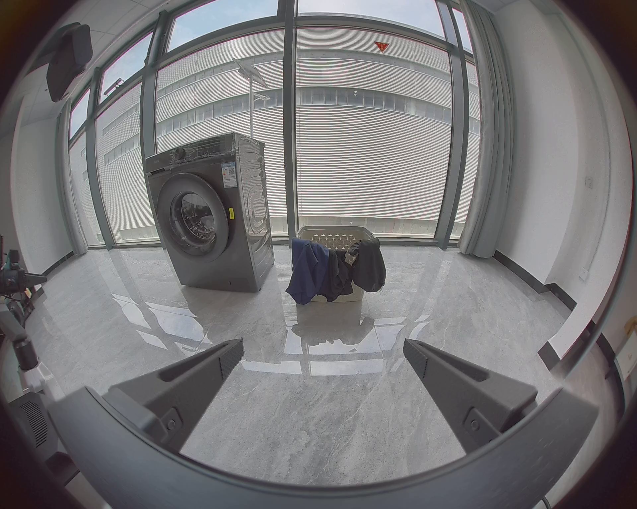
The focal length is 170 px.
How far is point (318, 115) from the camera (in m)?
1.15
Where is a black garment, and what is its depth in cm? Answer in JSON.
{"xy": [337, 283], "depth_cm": 75.7}
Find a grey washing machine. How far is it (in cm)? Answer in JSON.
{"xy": [206, 186], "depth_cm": 65.4}
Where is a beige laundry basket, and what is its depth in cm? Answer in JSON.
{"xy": [334, 237], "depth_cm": 98.7}
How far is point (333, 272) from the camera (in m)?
0.74
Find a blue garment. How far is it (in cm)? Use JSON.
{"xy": [310, 257], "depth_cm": 72.1}
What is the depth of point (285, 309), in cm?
86.3
